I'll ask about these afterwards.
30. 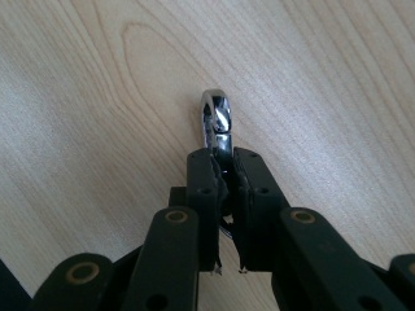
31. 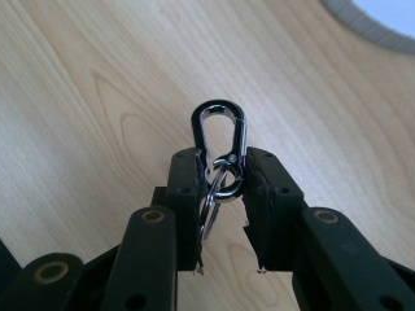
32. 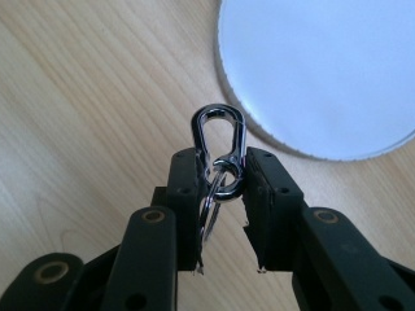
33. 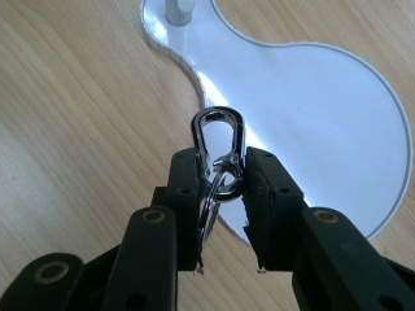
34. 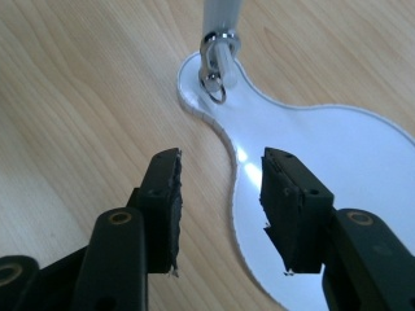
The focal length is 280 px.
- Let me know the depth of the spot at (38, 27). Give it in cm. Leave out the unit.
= 25.5
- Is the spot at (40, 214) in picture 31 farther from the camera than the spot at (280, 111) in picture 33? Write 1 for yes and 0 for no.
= 0
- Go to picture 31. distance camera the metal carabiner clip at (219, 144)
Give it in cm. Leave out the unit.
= 17.0
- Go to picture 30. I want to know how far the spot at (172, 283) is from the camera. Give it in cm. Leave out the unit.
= 5.0
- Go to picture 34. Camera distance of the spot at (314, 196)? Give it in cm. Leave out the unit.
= 7.2
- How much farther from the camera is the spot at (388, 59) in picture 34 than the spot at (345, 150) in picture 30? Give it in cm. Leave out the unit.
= 13.8
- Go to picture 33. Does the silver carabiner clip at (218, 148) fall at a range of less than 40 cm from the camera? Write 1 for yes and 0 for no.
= 1
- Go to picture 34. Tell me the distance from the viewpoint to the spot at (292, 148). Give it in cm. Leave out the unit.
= 22.8
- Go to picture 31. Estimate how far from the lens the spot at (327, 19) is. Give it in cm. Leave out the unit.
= 17.9
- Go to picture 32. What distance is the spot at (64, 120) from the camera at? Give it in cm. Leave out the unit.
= 18.8
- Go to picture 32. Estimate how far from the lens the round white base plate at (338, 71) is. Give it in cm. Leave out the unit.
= 19.4
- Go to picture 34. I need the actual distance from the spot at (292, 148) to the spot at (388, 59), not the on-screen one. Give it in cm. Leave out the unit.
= 13.1
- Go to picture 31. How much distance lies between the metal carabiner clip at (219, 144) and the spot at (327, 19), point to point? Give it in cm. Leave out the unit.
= 10.4
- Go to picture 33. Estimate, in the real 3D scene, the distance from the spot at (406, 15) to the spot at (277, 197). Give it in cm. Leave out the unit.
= 26.1
